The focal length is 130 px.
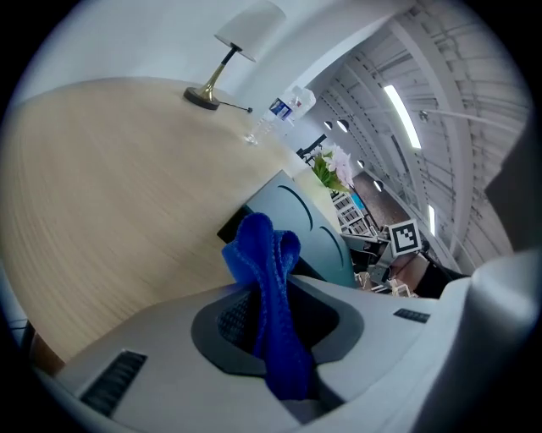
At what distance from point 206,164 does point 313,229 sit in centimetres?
21.2

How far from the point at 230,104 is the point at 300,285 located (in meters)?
0.752

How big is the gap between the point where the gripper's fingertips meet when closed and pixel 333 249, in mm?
132

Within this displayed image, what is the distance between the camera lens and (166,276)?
0.092 meters

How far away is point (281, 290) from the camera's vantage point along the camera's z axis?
0.276 feet

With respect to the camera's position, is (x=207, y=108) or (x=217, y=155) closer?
(x=217, y=155)

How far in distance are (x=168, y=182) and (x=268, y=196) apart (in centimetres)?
13.5

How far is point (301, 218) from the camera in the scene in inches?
7.00

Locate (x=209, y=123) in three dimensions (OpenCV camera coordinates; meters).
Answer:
(-0.170, -0.249, 0.286)

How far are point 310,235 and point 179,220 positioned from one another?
0.166 metres

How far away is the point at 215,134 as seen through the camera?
0.277 meters

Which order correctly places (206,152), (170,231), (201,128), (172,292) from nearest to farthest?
(172,292)
(170,231)
(206,152)
(201,128)

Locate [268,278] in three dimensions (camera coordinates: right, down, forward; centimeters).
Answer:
(-0.2, 4.9, 9.0)

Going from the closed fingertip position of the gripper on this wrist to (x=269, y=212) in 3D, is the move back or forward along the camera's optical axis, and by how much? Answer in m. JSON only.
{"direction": "forward", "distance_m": 0.032}

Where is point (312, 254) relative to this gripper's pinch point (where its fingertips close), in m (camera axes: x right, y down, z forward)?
(0.043, -0.002, 0.043)

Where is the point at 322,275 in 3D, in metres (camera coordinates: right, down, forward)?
(0.063, 0.077, 0.145)

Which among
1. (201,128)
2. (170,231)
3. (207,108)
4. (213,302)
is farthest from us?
(207,108)

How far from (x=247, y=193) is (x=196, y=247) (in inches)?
5.58

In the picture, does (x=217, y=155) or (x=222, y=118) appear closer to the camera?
(x=217, y=155)

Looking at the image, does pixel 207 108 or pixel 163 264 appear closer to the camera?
pixel 163 264

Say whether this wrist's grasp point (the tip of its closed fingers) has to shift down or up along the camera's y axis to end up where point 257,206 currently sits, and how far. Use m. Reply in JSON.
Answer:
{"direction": "up", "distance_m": 0.061}

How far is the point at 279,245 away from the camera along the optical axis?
0.099 m

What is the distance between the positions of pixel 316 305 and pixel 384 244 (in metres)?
0.269

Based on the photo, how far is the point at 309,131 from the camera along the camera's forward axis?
4547mm

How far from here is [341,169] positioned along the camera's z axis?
378 mm

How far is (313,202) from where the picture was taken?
0.487m

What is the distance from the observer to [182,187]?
5.99 inches
